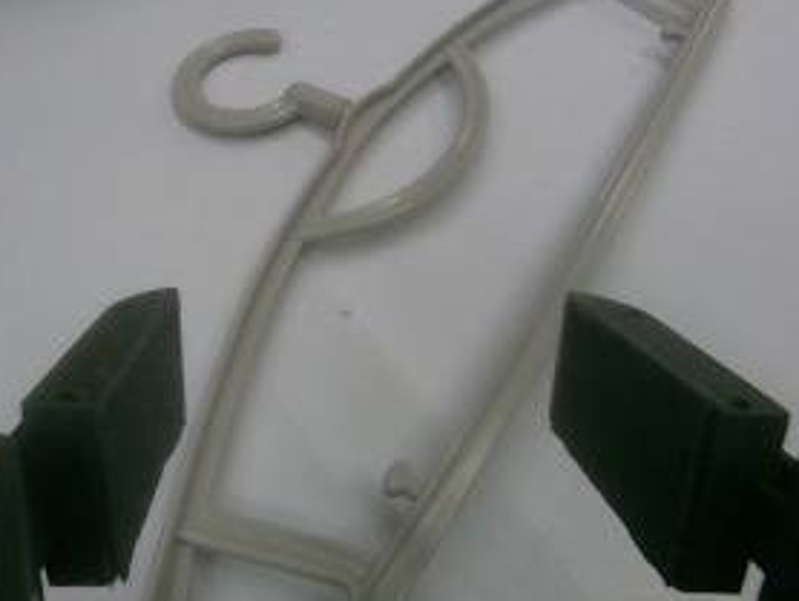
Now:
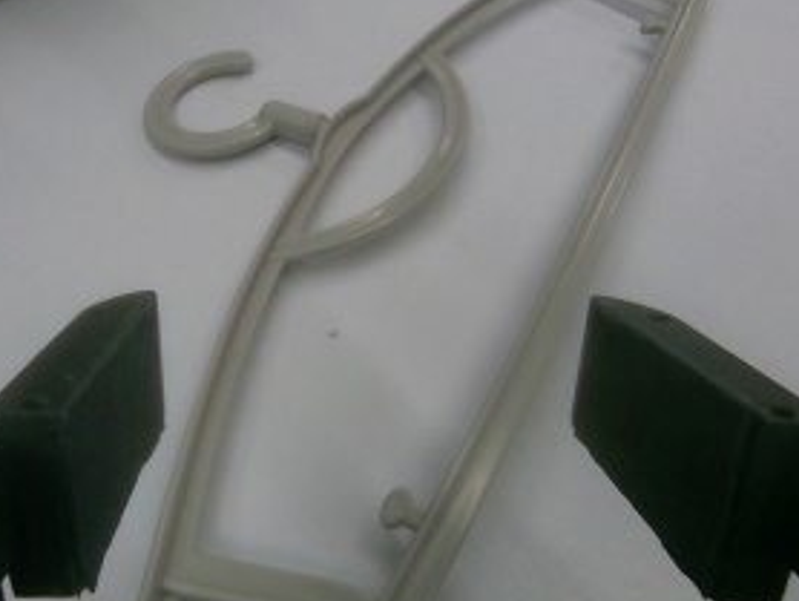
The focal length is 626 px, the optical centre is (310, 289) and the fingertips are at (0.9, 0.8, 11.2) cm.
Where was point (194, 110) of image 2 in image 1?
[221, 86]
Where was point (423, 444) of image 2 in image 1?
[426, 421]
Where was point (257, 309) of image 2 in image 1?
[275, 285]
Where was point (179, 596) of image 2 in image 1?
[193, 545]
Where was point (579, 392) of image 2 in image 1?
[555, 382]
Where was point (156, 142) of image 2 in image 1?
[183, 115]
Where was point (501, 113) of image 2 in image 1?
[519, 109]
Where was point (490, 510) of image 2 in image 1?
[483, 485]
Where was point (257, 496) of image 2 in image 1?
[268, 459]
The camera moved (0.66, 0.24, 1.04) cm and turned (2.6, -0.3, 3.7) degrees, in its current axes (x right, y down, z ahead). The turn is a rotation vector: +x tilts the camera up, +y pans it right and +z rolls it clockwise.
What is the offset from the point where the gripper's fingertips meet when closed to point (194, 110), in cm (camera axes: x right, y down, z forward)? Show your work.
Match in image 1: (221, 86)
Lens distortion: small
Without the rotation = (221, 86) rotated by (-2.6, 0.3, -3.7) degrees = (214, 123)
Disparity in x = 214 - 194 = 20 px
Pixels from centre = 214 - 310 = -96 px
Depth = (focal length * move right - pixels from centre * move ahead) / disparity = (626 * 0.66 - (-96) * 1.04) / 20 = (413.16 - (-99.84)) / 20 = 513 / 20 = 25.6 cm
Right of the camera = (x - centre x) * depth / focal length = (194 - 310) * 25.6 / 626 = -4.7 cm
Down from the camera = (y - centre y) * depth / focal length = (110 - 289) * 25.6 / 626 = -7.3 cm
From the fingertips = (right, down, depth) - fingertips = (-4.7, -7.3, 25.6) - (0.9, 0.8, 11.2) = (-5.6, -8.1, 14.4) cm
Between the fingers? no
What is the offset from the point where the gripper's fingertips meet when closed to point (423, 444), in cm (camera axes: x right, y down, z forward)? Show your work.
Match in image 1: (426, 421)
Lens distortion: small
Without the rotation = (426, 421) rotated by (-2.6, 0.3, -3.7) degrees = (440, 443)
Disparity in x = 440 - 423 = 17 px
Pixels from centre = 440 - 310 = 130 px
Depth = (focal length * move right - pixels from centre * move ahead) / disparity = (626 * 0.66 - 130 * 1.04) / 17 = (413.16 - 135.2) / 17 = 277.96 / 17 = 16.4 cm
Right of the camera = (x - centre x) * depth / focal length = (423 - 310) * 16.4 / 626 = 3.0 cm
Down from the camera = (y - centre y) * depth / focal length = (444 - 289) * 16.4 / 626 = 4.1 cm
From the fingertips = (right, down, depth) - fingertips = (3.0, 4.1, 16.4) - (0.9, 0.8, 11.2) = (2.1, 3.3, 5.2) cm
Between the fingers? no
